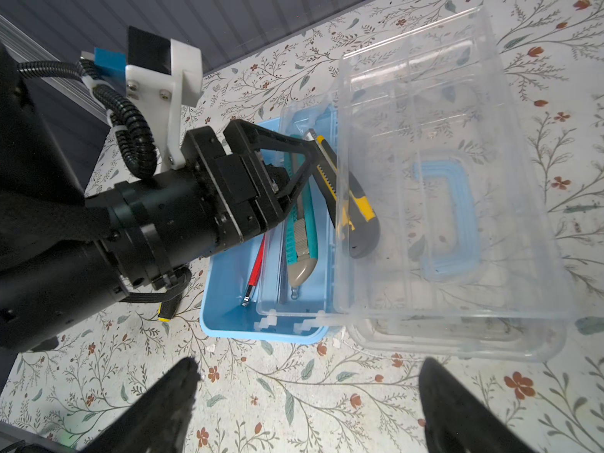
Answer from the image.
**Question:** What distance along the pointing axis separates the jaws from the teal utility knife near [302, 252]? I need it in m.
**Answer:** about 0.149 m

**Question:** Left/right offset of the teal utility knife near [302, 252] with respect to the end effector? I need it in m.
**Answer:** 0.004 m to the left

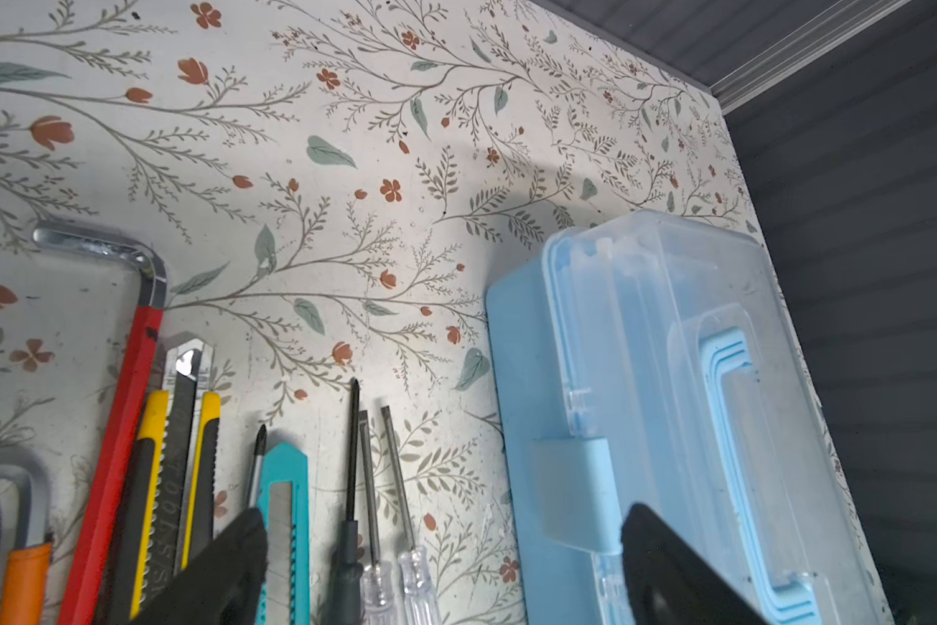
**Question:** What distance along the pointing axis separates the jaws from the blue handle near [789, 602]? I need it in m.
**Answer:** about 0.045 m

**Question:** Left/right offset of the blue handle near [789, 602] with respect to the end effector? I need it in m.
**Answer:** 0.155 m to the right

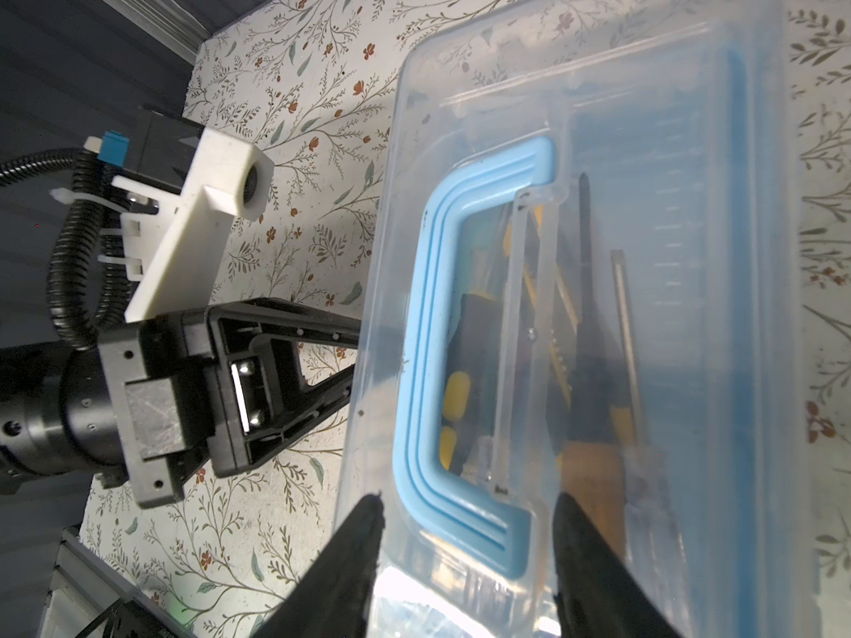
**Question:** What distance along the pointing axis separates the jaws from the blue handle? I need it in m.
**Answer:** about 0.018 m

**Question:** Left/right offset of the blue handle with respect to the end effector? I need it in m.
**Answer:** 0.005 m to the left

